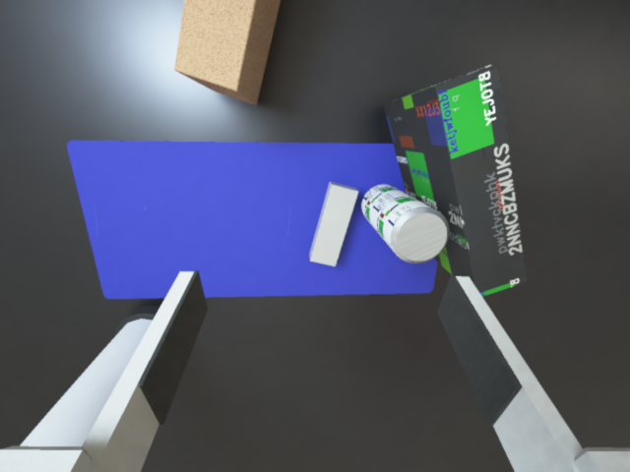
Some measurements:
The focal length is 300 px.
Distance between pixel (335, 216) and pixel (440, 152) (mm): 148
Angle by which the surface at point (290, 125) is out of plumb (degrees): 90
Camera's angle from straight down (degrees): 19
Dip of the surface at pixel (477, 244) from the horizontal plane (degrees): 0
